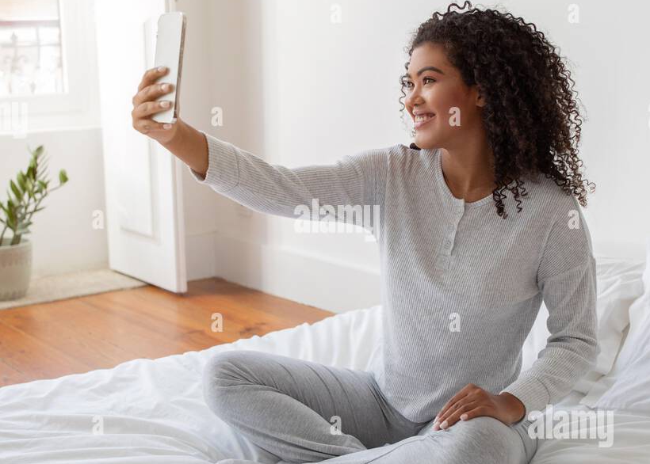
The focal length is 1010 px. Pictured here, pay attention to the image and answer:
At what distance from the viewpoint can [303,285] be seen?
12.6ft

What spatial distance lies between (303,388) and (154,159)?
2.27m

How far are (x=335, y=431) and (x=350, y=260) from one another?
6.25ft

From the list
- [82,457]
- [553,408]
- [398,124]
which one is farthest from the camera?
[398,124]

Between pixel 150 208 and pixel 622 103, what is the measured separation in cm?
205

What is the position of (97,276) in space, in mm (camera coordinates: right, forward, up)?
(-972, 4309, -192)

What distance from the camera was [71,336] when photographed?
345 cm

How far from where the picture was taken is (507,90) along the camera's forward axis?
1767 millimetres

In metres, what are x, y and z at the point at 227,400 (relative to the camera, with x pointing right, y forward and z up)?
(-0.17, 1.75, -0.29)

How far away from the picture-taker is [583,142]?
2696mm

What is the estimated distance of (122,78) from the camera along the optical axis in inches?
160

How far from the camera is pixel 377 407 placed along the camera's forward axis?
1.85 metres

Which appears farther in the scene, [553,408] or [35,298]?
[35,298]

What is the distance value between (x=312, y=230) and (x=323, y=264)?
0.14 m

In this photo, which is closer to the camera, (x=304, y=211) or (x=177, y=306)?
(x=304, y=211)

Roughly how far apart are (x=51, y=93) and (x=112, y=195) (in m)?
0.62

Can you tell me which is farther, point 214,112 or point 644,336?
point 214,112

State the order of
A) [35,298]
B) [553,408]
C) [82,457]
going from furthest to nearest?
[35,298]
[553,408]
[82,457]

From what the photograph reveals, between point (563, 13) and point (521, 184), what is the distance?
1134mm

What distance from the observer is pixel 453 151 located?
5.98ft

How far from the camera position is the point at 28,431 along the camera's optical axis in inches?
70.7

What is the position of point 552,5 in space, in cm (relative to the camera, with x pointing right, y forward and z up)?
(62, 276, 62)

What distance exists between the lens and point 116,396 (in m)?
2.05
